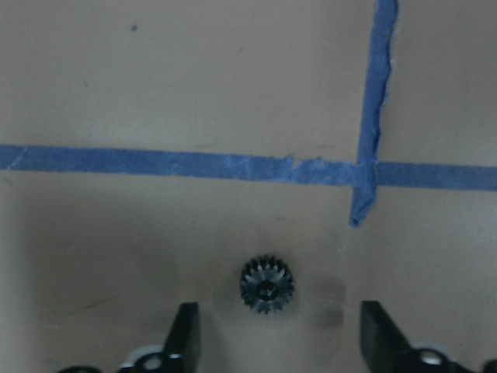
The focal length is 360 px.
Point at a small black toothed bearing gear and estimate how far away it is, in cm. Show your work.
Position in the image: (266, 283)
Opposite edges: (262, 257), (270, 310)
Apparent size = √((270 − 262)² + (310 − 257)²) = 54 px
Real size ≈ 2.2 cm
Depth = focal length × real size / apparent size = 360 × 2.2 / 54 = 14.7 cm
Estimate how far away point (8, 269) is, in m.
0.153
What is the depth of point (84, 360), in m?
0.162
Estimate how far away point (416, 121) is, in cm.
14.3
